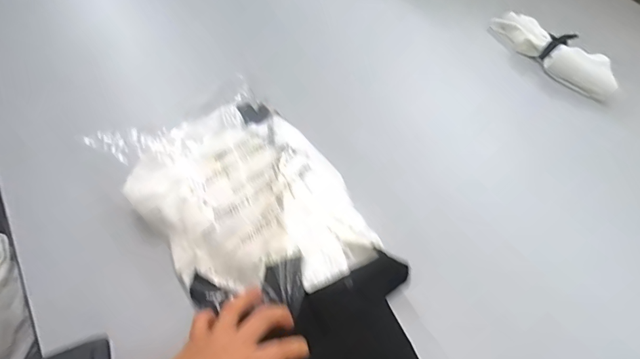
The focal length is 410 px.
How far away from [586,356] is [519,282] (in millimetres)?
168

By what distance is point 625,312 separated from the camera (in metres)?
0.763

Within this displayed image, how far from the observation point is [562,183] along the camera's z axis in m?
0.847

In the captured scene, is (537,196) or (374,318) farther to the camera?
(537,196)

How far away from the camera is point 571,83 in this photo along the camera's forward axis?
2.330 ft

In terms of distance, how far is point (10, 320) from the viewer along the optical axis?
60.6 cm

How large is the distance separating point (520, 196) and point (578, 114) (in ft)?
0.635

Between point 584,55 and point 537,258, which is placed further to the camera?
point 537,258

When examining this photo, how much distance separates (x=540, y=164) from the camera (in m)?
0.860

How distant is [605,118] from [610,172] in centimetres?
10.6

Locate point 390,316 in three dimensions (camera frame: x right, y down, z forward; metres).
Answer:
(0.082, 0.159, 0.480)

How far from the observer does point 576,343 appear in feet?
2.578

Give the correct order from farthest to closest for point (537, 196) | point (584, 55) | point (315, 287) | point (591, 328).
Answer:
point (537, 196) > point (591, 328) > point (584, 55) > point (315, 287)

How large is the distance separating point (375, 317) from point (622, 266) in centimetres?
59.3

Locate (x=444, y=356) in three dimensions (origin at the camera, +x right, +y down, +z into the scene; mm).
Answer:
(257, 367, 857)

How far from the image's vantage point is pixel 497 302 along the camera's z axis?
86.5cm

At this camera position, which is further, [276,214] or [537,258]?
[537,258]

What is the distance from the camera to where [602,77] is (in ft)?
2.249

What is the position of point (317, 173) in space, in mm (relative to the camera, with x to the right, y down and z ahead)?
(-3, -7, 537)

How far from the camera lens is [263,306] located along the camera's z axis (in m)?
0.447

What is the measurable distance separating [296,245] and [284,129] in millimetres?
160

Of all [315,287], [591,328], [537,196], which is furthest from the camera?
[537,196]

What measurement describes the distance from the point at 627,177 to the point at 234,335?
2.592ft
